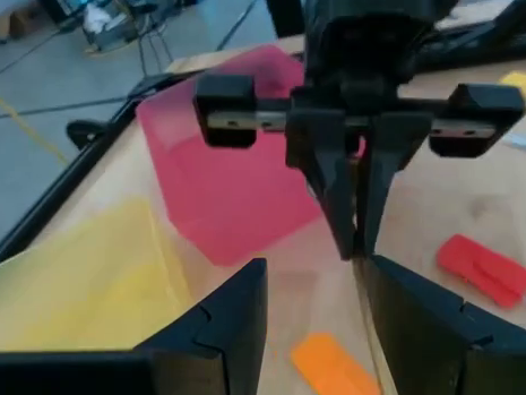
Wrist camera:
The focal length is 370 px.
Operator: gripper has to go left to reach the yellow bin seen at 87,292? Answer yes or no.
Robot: Yes
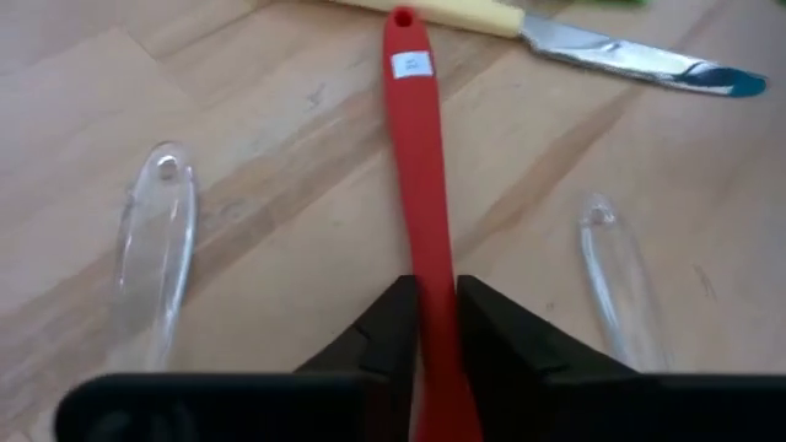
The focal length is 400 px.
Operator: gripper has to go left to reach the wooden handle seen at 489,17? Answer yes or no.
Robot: No
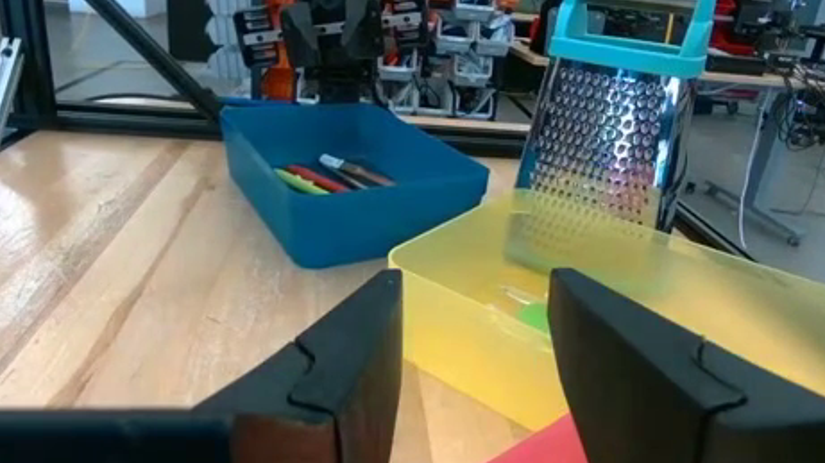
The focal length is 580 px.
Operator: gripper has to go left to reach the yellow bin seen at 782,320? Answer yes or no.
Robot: No
